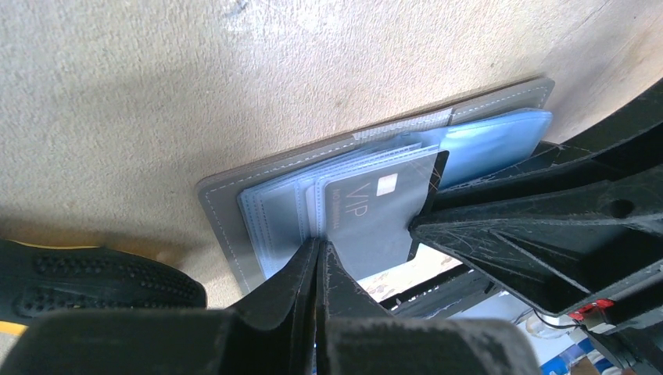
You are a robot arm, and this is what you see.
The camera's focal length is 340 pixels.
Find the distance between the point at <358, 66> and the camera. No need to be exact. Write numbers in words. eleven centimetres
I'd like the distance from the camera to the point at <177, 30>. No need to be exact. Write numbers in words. eight centimetres
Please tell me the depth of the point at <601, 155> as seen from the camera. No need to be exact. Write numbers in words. fourteen centimetres
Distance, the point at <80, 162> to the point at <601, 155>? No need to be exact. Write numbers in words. nineteen centimetres
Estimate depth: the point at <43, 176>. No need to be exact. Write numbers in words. nine centimetres
